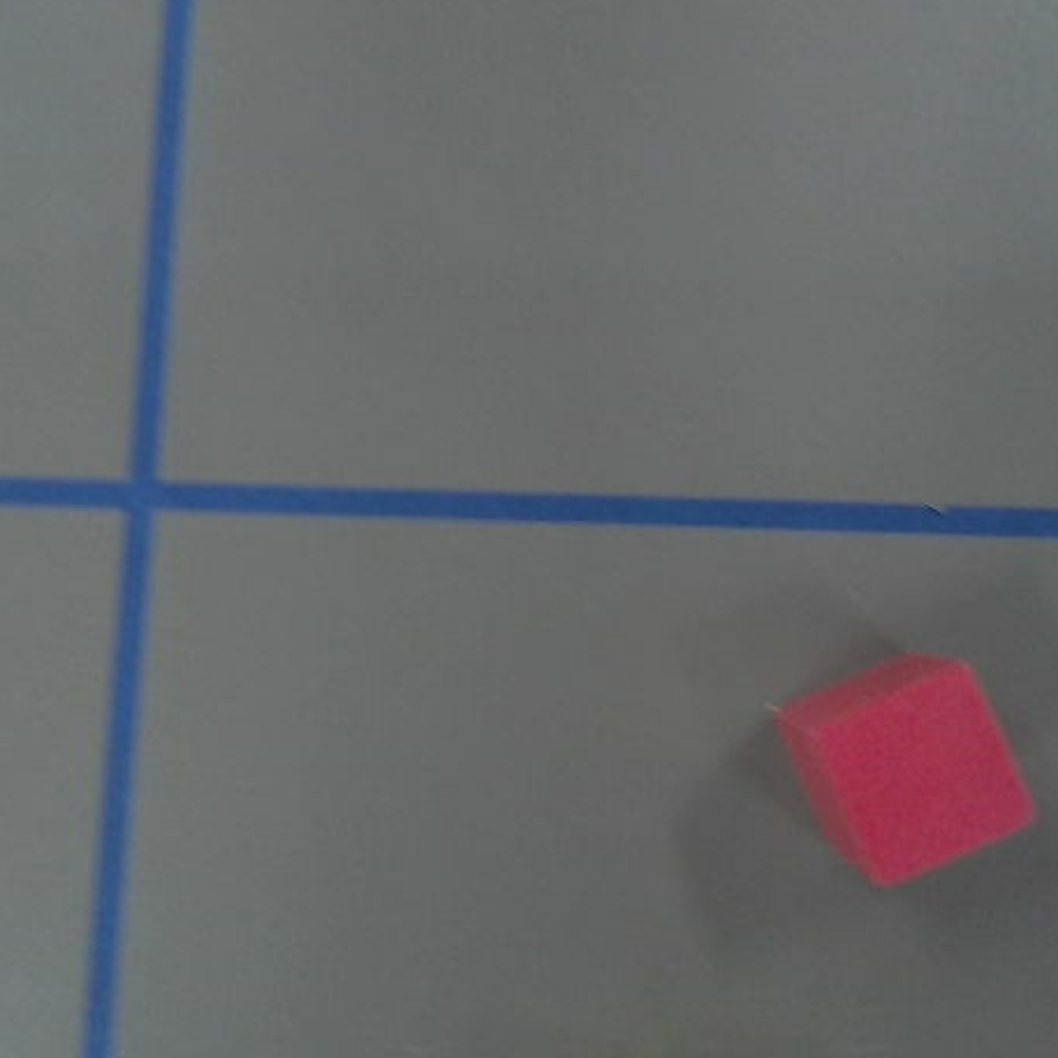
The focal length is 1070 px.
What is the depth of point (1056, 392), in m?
0.357
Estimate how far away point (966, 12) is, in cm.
36.4
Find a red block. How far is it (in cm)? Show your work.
Location: (901, 755)
Opposite edges: (864, 672), (948, 860)
Span in the image = sqrt((948 - 864)^2 + (860 - 672)^2) = 206 px
True span: about 6.1 cm
Distance from the camera = focal length * true span / span in the image = 1070 * 6.1 / 206 = 31.7 cm
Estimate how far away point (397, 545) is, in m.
0.362
